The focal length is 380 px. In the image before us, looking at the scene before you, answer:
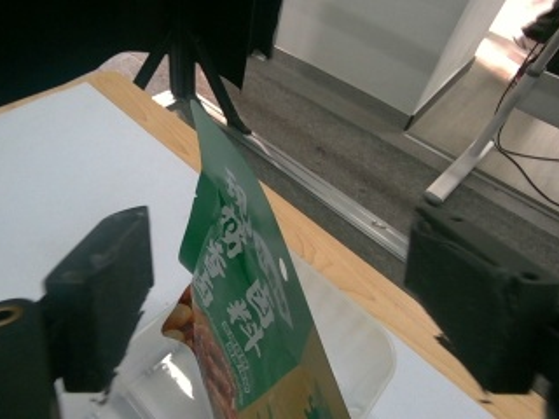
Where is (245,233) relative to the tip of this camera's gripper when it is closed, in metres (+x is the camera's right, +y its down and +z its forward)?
(-0.014, 0.004, 0.051)

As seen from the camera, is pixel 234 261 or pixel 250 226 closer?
pixel 250 226

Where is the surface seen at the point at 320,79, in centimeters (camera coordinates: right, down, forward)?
(18.5, -60.1, 177.4)

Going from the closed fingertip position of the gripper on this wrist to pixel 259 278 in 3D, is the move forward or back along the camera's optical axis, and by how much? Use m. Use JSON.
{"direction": "forward", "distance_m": 0.051}

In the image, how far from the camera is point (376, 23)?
1486 mm

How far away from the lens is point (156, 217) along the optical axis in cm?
39.8

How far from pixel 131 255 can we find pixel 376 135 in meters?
1.66

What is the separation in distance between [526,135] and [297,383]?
2069 millimetres

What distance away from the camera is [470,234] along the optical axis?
0.268 ft

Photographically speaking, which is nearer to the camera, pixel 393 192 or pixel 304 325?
pixel 304 325

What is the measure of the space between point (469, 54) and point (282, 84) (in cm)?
92.4

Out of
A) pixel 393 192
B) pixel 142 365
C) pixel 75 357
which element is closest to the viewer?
pixel 75 357

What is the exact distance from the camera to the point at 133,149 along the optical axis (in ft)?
1.50

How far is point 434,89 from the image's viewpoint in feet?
5.50

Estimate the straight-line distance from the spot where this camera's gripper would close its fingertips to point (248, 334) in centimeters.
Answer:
8.9

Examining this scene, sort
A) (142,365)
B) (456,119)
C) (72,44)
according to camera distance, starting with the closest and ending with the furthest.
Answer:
(142,365) < (72,44) < (456,119)

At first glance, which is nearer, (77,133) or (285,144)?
(77,133)

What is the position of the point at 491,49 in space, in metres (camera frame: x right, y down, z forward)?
(1.229, -0.932, 2.310)

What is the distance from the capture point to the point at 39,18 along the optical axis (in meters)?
1.01

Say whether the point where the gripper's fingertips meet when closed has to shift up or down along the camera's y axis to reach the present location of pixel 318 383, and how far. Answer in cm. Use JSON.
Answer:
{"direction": "down", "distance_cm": 5.1}

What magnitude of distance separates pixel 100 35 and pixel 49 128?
95.5 cm

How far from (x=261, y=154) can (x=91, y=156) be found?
3.473 feet

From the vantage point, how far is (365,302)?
39.8 centimetres

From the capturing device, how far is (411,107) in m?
1.61

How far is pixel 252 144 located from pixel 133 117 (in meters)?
1.00

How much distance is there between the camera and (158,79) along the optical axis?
5.609 feet

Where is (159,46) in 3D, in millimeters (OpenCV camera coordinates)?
(-459, -626, 1415)
